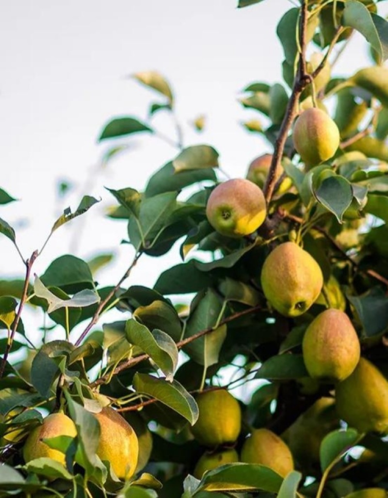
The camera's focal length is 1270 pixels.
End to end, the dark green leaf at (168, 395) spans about 0.2ft.
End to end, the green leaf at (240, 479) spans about 0.2ft.
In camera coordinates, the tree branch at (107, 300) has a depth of 4.3ft.
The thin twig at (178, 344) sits 4.4ft from the camera.
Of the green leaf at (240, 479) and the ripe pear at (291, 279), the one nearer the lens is the green leaf.
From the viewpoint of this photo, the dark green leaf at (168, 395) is 3.9ft away.
